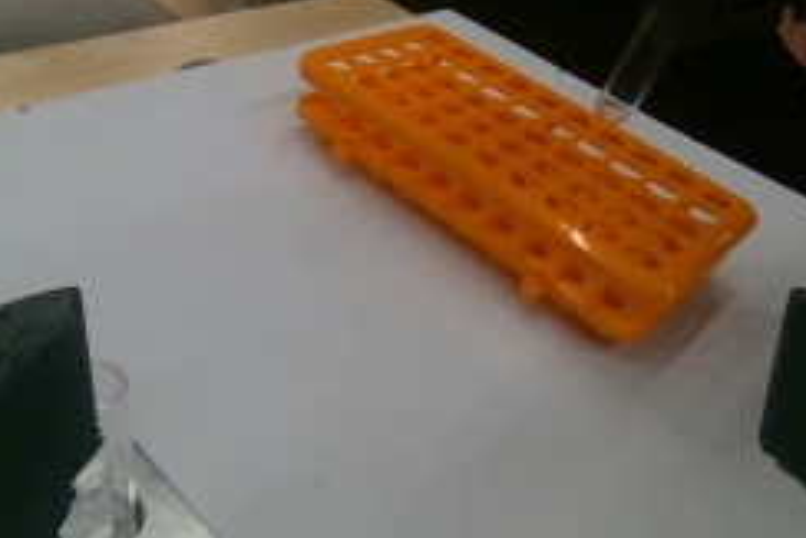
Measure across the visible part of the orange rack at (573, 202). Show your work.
Actual span ≈ 24.4 cm
Edge pixels: (302, 57), (698, 283)
Apparent span = sqrt((698 - 302)^2 + (283 - 57)^2) = 456 px
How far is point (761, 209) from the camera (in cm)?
48.0
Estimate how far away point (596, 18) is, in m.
1.144
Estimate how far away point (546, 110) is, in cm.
42.0
